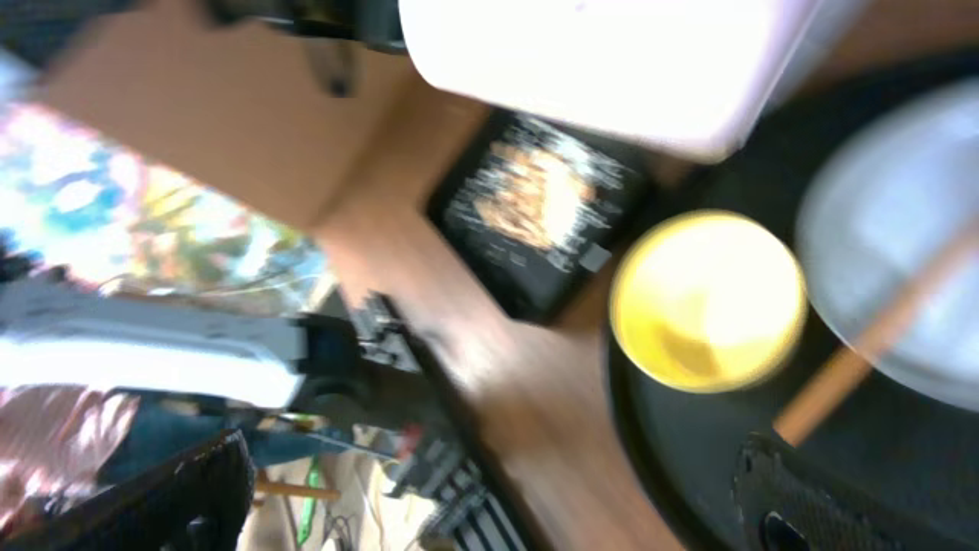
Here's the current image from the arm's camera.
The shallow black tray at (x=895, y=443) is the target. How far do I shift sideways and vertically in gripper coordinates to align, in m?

0.22 right, 0.13 down

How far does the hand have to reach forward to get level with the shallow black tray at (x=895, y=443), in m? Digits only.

0.14

